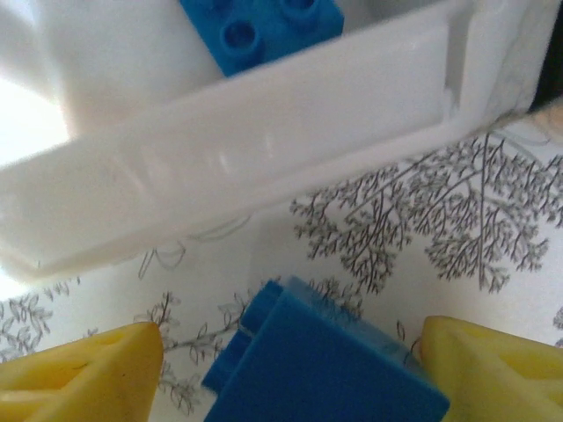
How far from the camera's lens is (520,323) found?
0.09 metres

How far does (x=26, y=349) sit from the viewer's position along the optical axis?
0.345 ft

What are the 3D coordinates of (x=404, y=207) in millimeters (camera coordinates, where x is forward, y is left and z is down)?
(98, -34, -1)

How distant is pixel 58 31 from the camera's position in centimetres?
10.8

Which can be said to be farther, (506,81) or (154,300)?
(154,300)

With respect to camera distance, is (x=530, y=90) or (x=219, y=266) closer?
(x=530, y=90)

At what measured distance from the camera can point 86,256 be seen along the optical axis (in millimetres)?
71

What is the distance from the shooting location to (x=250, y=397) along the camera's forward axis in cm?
6.8

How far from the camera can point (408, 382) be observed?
66 mm

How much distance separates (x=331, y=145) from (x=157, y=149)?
0.03 meters

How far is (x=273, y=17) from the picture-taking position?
0.08 meters

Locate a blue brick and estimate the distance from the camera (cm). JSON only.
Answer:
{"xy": [335, 378], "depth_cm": 6.7}

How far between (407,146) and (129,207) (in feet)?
0.18

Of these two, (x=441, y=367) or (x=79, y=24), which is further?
(x=79, y=24)

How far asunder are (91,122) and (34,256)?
5.3 centimetres

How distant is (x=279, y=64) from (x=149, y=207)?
36mm

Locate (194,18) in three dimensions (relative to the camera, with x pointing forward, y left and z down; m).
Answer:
(0.087, 0.023, -0.049)

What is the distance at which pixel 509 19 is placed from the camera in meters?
0.05
